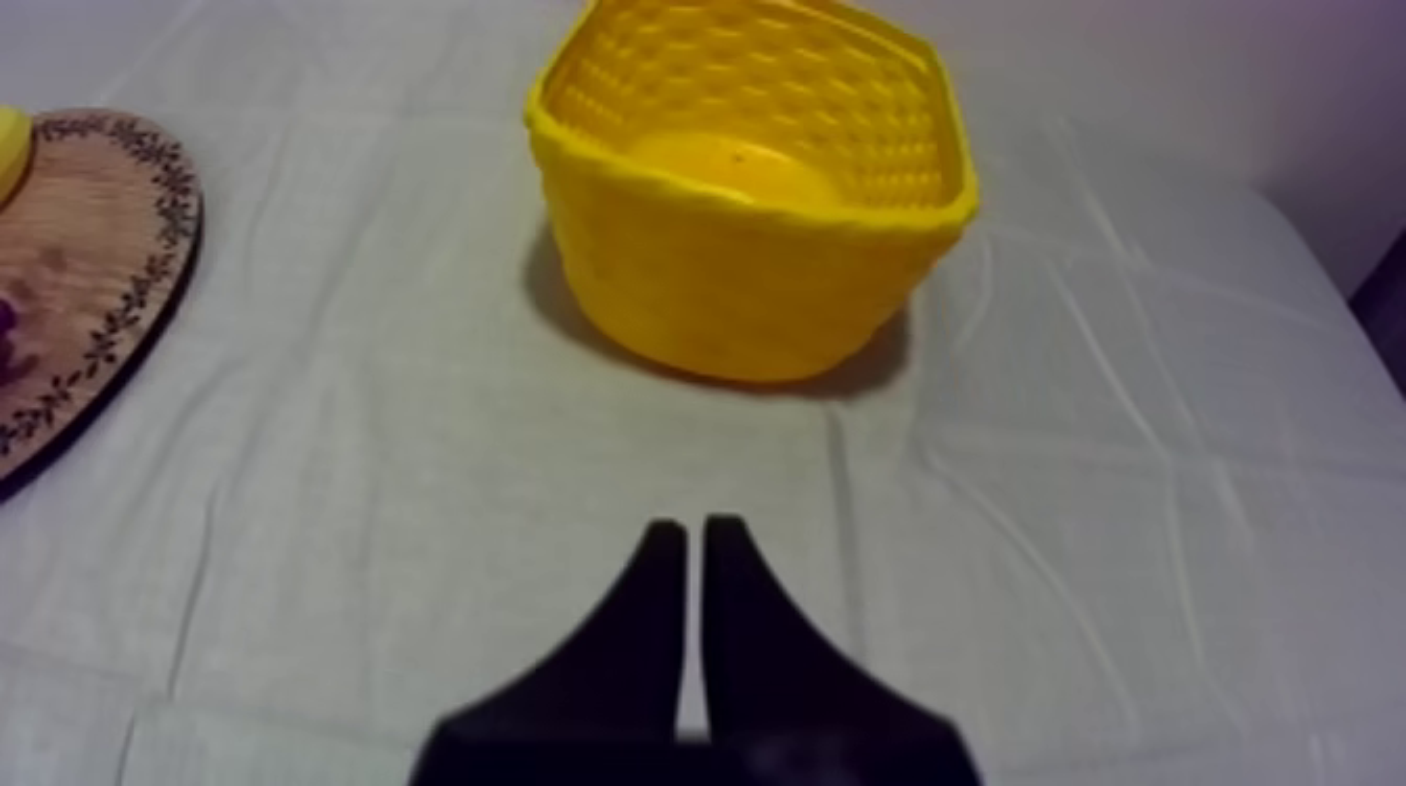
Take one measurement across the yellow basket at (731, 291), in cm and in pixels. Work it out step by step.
True size ≈ 16.5 cm
Opposite edges: (545, 192), (978, 192)
Size in the image = 978 - 545 = 433 px
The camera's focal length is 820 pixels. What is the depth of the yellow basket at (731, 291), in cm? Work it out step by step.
Depth = focal length * true size / size in the image = 820 * 16.5 / 433 = 31.2 cm
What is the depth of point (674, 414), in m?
0.334
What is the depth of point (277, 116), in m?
0.411
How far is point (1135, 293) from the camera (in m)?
0.480
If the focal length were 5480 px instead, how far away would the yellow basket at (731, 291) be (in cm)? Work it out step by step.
Depth = focal length * true size / size in the image = 5480 * 16.5 / 433 = 208.8 cm
